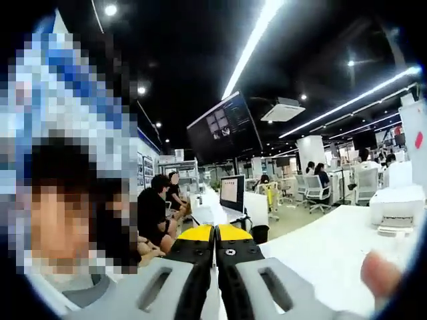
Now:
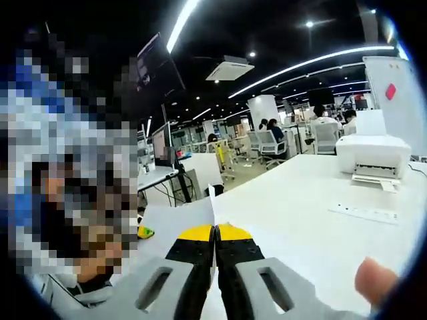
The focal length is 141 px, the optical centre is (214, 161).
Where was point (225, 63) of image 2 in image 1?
[279, 105]
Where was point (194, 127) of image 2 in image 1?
[242, 163]
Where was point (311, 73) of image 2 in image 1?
[355, 111]
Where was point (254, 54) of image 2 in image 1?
[305, 96]
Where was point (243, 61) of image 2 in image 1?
[295, 103]
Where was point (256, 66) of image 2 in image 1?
[306, 108]
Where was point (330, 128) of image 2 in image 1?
[371, 173]
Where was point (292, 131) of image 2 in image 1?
[337, 176]
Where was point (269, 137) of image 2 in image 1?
[315, 182]
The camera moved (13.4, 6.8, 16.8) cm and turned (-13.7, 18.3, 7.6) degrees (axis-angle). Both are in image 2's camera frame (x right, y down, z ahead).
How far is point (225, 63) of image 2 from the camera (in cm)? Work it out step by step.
Match in image 1: (279, 105)
Lens distortion: too large to triangulate
Estimated depth ≈ 242.5 cm
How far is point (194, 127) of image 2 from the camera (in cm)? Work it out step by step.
Match in image 1: (242, 163)
Lens distortion: small
Without the rotation = (242, 163) rotated by (13.7, -18.3, -7.6) degrees = (194, 128)
Disparity in y = 128 − 127 = 1 px, too small to triangulate
Estimated depth ≈ 507.2 cm
